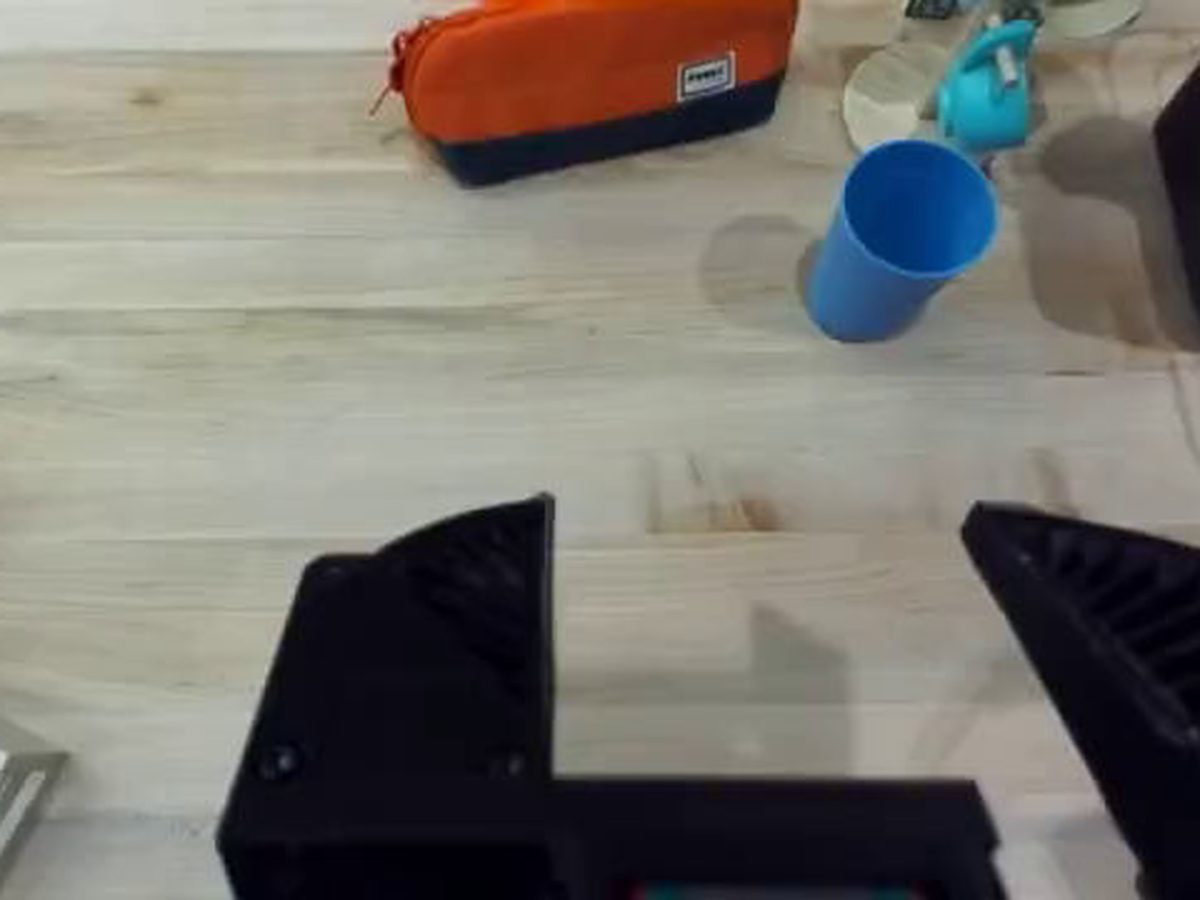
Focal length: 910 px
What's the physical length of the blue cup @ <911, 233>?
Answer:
10.9 cm
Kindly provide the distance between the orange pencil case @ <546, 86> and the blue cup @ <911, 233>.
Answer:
21.8 cm
